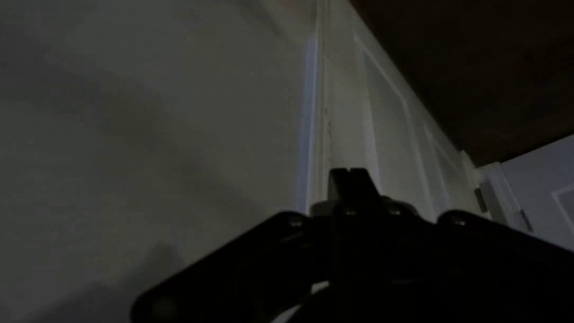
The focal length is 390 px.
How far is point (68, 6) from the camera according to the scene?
10.88 inches

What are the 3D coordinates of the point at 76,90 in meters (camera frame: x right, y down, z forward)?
(-0.139, -0.047, 0.255)

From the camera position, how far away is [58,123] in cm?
23.6

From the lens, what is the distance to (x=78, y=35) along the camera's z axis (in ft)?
0.896

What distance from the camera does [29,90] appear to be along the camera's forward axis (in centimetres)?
22.9

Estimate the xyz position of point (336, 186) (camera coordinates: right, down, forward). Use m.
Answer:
(0.019, 0.010, 0.152)

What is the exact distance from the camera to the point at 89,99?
0.261 meters

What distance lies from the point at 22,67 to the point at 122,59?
80mm

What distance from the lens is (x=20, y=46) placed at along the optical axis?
0.772ft

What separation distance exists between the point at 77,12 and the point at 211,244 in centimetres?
19.9

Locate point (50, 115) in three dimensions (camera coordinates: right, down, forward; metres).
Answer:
(-0.143, -0.028, 0.234)

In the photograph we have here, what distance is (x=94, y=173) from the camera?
24.3 cm

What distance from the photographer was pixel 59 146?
231mm

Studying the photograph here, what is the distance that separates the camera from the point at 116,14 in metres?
0.314
